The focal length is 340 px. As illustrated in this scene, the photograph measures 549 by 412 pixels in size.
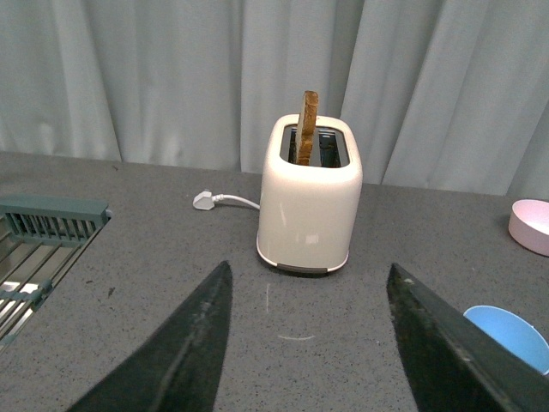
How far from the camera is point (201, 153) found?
2.440 ft

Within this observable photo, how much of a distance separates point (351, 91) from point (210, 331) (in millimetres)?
625

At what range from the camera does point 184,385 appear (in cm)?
6.3

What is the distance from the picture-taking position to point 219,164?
75.5cm

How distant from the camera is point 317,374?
0.367 m

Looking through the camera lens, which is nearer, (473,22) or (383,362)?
(383,362)

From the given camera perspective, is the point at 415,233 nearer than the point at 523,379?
No

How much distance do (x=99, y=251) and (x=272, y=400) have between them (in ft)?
1.115

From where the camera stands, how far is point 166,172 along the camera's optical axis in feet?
2.396

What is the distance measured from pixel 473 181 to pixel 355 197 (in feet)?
1.374

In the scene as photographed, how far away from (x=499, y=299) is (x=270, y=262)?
12.79 inches

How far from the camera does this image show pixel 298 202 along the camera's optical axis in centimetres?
42.2

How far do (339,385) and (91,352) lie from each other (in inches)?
10.71

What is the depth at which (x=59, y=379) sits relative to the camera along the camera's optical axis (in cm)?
34.7

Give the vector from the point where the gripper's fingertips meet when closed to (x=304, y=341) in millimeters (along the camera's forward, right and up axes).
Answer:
(300, 25, -134)

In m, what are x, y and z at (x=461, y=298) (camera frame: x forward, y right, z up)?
(0.472, 0.260, -0.121)

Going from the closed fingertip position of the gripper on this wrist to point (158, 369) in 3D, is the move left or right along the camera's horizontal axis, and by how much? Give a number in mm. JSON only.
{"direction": "left", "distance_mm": 31}

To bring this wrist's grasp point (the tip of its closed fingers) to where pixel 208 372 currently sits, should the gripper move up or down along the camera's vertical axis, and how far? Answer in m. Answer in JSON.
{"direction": "down", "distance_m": 0.019}

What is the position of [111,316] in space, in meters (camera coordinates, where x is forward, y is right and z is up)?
(0.415, -0.199, -0.128)

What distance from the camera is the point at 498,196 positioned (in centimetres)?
71.7

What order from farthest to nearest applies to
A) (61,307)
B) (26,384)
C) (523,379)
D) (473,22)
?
1. (473,22)
2. (61,307)
3. (26,384)
4. (523,379)

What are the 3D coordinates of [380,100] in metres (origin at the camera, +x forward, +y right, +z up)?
(0.640, 0.199, 0.206)

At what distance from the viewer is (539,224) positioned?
62.2 cm

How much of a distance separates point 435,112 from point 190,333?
2.202ft

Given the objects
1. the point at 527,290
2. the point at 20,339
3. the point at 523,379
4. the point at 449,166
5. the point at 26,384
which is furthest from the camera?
the point at 449,166

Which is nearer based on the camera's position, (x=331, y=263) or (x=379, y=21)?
(x=331, y=263)

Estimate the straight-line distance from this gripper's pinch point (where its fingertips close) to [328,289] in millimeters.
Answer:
384
